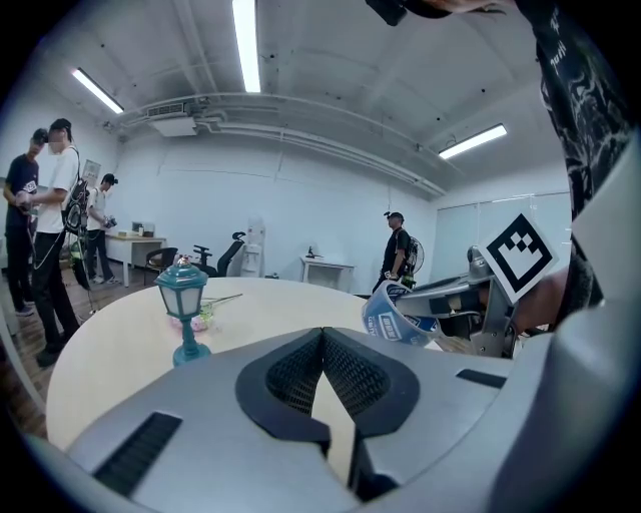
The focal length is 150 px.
Do you have the small teal lantern in sight? Answer yes or no. Yes.
So how far away from us is pixel x=340, y=161 in this picture? [centimetres] 297 cm.
Depth estimate for pixel x=422, y=207, please. [centimetres] 352 cm.
